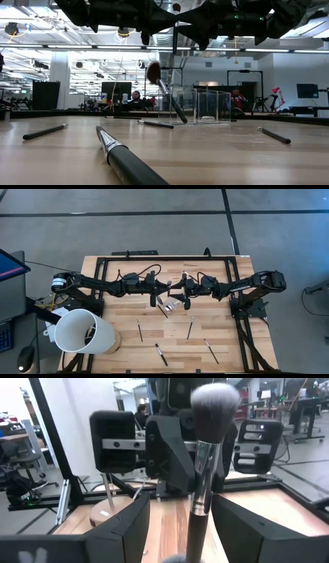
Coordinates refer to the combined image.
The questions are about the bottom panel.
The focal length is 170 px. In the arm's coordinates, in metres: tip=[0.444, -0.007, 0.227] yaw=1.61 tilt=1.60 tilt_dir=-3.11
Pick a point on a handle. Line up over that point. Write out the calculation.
Handle: pixel (198, 531)
Where the gripper would land: (181, 499)
Gap right in the picture ≈ 0.011 m
Gap up in the picture ≈ -0.004 m
Picture right, in the arm's axes = (cos(yaw), sin(yaw)) = (cos(1.61), sin(1.61)) = (-0.039, 0.999)
Picture up, in the arm's axes = (-sin(yaw), cos(yaw)) = (-0.999, -0.039)
Move = gap right × picture right + gap up × picture up = 0.011 × (-0.039, 0.999) + (-0.004) × (-0.999, -0.039) = (0.004, 0.011) m
Target = tip + move = (0.444, -0.007) + (0.004, 0.011) = (0.448, 0.004) m
Distance to move = √(0.004² + 0.011²) = 0.012 m
Lined up already (within 0.02 m)? 0.012 < 0.02, so yes
